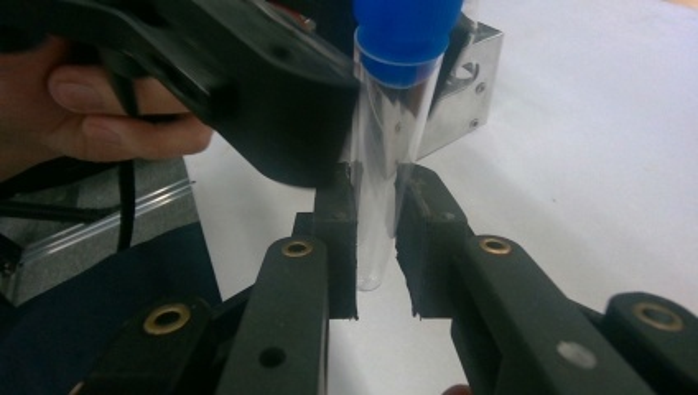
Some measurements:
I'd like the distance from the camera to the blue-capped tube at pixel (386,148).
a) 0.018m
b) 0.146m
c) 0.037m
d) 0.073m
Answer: d
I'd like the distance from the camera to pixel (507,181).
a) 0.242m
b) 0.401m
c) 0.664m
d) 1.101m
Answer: a
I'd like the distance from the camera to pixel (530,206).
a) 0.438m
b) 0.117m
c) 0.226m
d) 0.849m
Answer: c
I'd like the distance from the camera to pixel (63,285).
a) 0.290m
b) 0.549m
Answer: a
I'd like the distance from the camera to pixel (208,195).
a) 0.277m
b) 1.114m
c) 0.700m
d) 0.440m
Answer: a
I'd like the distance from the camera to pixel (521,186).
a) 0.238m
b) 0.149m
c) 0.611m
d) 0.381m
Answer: a
